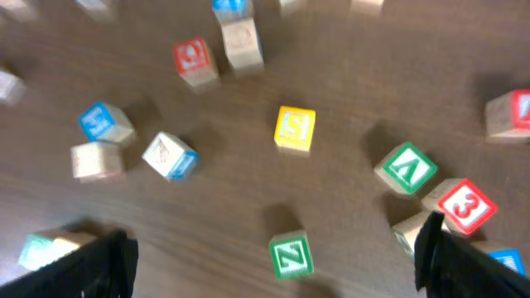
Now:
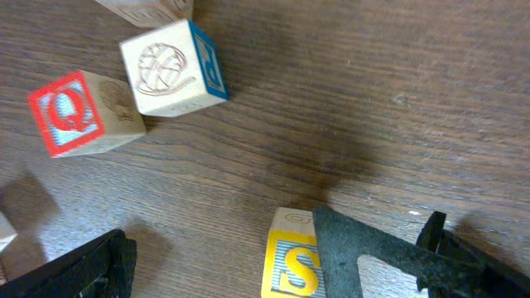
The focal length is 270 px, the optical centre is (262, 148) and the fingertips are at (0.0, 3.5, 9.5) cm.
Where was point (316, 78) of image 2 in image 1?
[307, 54]
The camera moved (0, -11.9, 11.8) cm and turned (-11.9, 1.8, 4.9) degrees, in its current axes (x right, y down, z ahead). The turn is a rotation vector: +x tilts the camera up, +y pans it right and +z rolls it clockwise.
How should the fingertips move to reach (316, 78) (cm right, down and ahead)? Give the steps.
Same point in image 1: (307, 54)
Lens distortion: small
With the camera's turn undone = (307, 54) rotated by (11.9, -1.8, -4.9) degrees = (291, -18)
Shift in y = -18 - 78 = -96 px
Pixels from centre = -18 - 148 = -166 px
Depth = (focal length * move down - pixels from centre * move ahead) / shift = (270 * (-11.9) - (-166) * 11.8) / (-96) = (-3213 - (-1958.8)) / (-96) = -1254.2 / (-96) = 13.1 cm
Right of the camera = (x - centre x) * depth / focal length = (316 - 262) * 13.1 / 270 = 2.6 cm
Down from the camera = (y - centre y) * depth / focal length = (78 - 148) * 13.1 / 270 = -3.4 cm
Offset = (right, down, depth) - fingertips = (2.6, -3.4, 13.1) - (0.0, 3.5, 9.5) = (2.6, -6.9, 3.6) cm
If I closed now, would that point be between the fingertips? no
